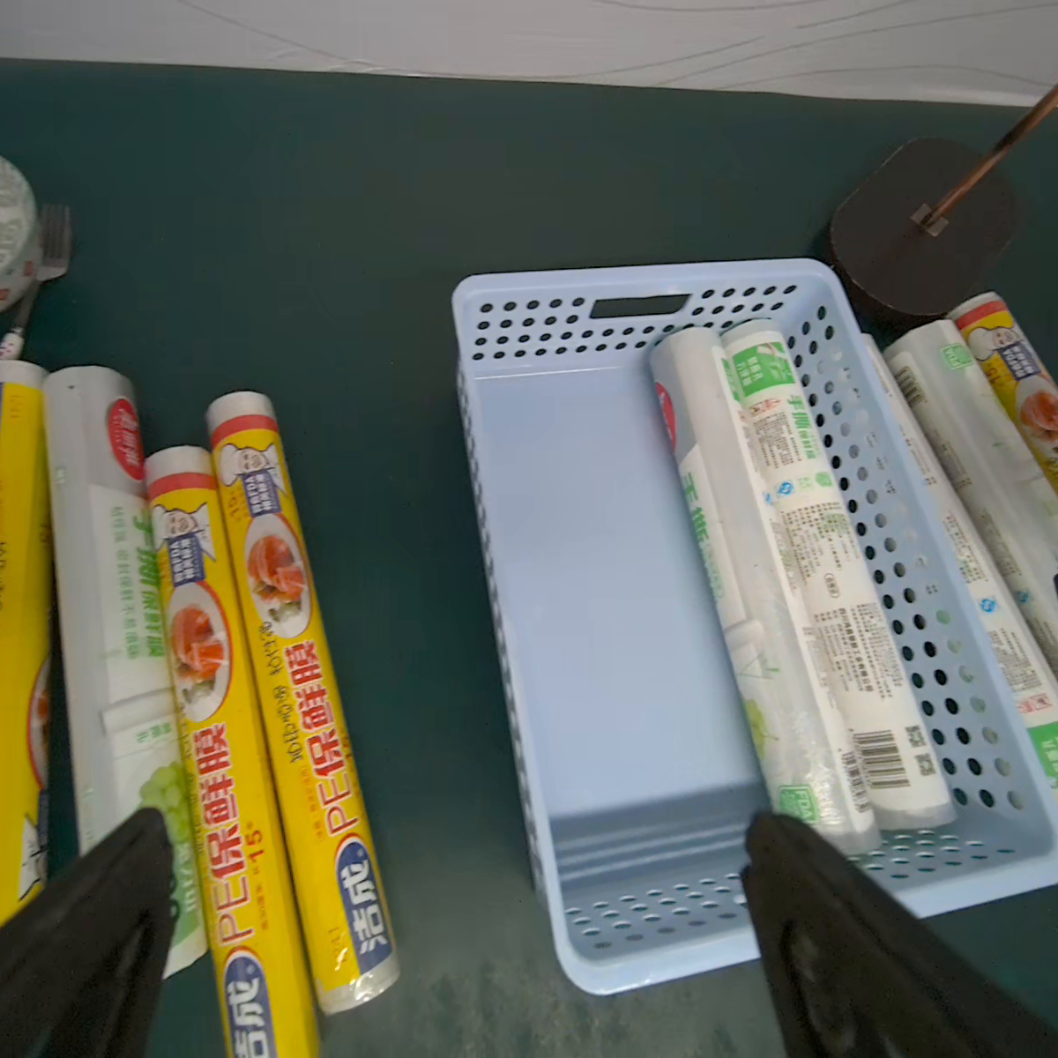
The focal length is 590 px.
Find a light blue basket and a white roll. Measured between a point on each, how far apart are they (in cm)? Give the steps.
Light blue basket: pixel (637, 765), depth ≈ 34.2 cm
White roll: pixel (820, 556), depth ≈ 34.6 cm
Gap across the image ≈ 15.6 cm
Depth gap = 34.6 - 34.2 = 0.4 cm
Distance = √(gap across the image² + depth gap²) = √(15.6² + 0.4²) = 15.6 cm
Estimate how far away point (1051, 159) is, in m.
0.55
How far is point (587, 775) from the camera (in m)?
0.34
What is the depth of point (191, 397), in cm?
39.4
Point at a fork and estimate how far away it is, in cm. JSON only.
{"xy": [55, 214], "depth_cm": 43.0}
